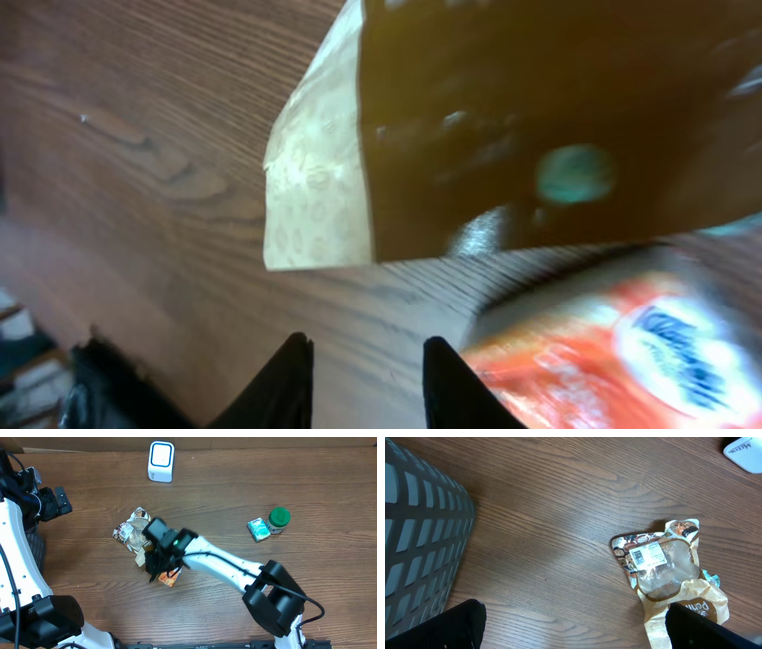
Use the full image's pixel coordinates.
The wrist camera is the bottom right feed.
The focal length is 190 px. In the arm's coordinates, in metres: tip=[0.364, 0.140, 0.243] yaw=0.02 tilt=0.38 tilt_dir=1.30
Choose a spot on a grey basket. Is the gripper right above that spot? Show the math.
Grey basket: at (414, 555)
Spot straight below the gripper: (558, 549)
Offset right in the picture ≈ -0.128 m
Offset up in the picture ≈ 0.016 m, ignoring height (the point only appears below the landing spot because of the viewpoint)
Picture right, in the arm's axes = (cos(yaw), sin(yaw)) = (cos(0.02), sin(0.02)) = (1.000, 0.020)
Picture up, in the arm's axes = (-sin(yaw), cos(yaw)) = (-0.020, 1.000)
Move = offset right × picture right + offset up × picture up = -0.128 × (1.000, 0.020) + 0.016 × (-0.020, 1.000) = (-0.128, 0.013) m
New position = tip + move = (0.364, 0.140) + (-0.128, 0.013) = (0.236, 0.153) m
Distance to move = √((-0.128)² + 0.013²) = 0.129 m
Lined up (within 0.02 m)? 0.129 ≥ 0.02, so no
